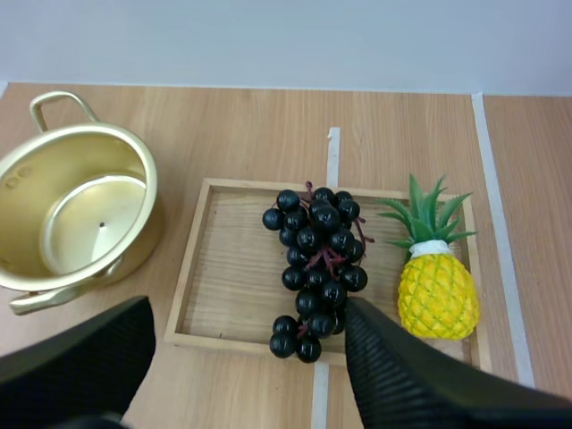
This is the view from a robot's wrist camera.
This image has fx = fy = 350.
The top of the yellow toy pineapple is 6.8 cm above the table.
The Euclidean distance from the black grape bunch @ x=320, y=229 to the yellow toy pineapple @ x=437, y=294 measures 9.9 cm.
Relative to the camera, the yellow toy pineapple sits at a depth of 25.0 cm.
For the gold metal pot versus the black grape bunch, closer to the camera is the black grape bunch.
